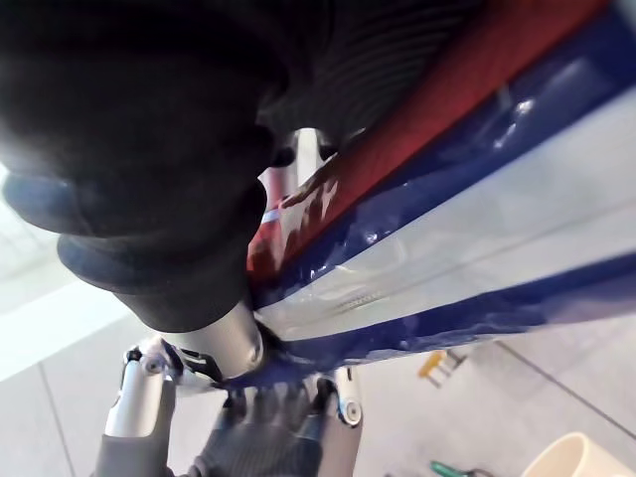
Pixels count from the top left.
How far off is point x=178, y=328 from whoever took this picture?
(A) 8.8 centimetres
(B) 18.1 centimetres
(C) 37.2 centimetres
A
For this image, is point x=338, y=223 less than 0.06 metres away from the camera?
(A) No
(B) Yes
A
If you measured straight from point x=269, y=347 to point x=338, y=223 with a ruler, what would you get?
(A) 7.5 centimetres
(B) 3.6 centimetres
A
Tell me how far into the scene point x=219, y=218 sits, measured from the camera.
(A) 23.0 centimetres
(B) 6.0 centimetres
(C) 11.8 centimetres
B
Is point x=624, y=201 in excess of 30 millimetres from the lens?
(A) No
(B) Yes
B
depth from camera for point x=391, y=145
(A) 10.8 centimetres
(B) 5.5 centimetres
B
